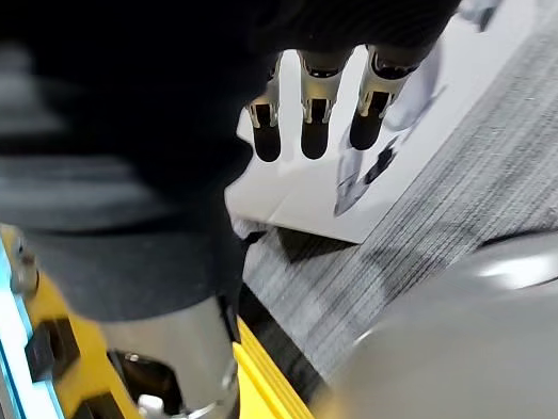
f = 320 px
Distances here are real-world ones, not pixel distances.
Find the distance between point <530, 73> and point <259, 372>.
Approximately 61.1 centimeters.
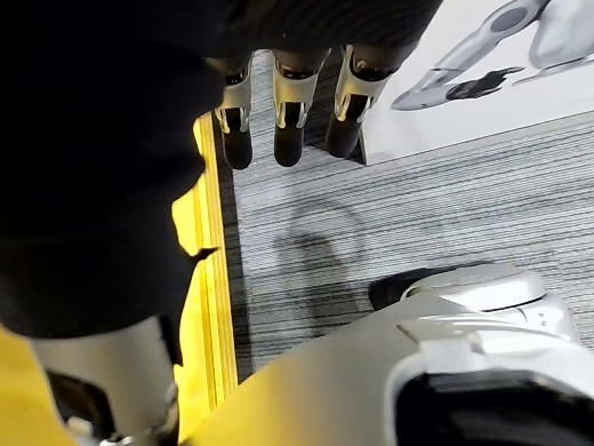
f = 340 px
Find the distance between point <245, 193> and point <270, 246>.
Approximately 11.3 centimeters.
